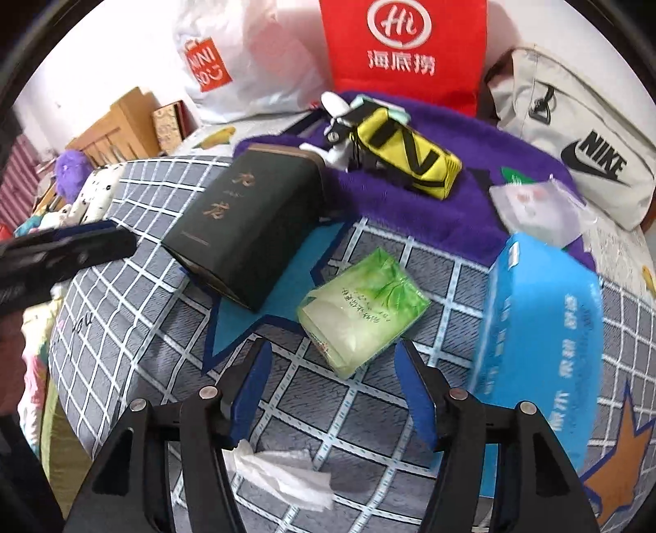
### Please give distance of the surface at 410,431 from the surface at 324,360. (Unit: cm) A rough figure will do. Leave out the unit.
7

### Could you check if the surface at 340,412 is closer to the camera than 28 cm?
yes

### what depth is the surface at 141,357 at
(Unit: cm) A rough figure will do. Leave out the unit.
16

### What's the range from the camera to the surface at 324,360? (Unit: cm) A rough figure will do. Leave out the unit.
16

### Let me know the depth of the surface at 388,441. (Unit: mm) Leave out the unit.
130

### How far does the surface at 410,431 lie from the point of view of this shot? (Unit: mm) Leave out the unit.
132

